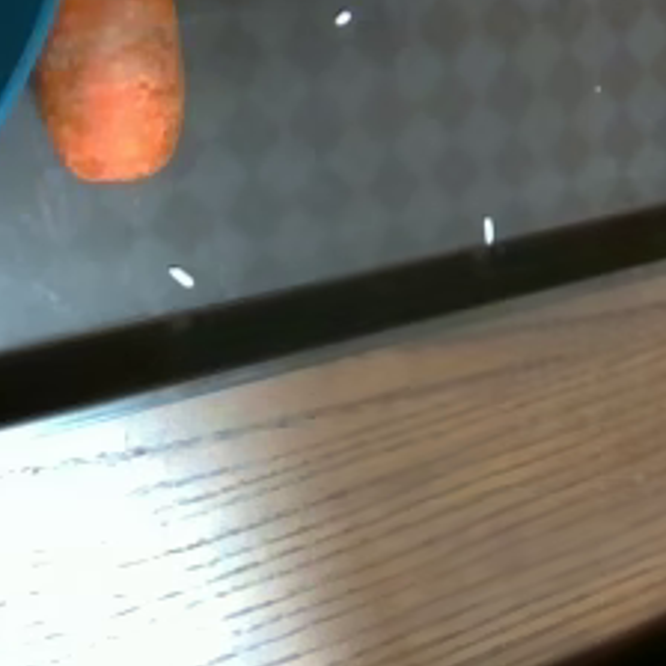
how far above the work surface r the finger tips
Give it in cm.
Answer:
14 cm
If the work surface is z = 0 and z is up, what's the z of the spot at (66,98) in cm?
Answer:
3 cm
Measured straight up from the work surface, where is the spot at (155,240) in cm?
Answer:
0 cm
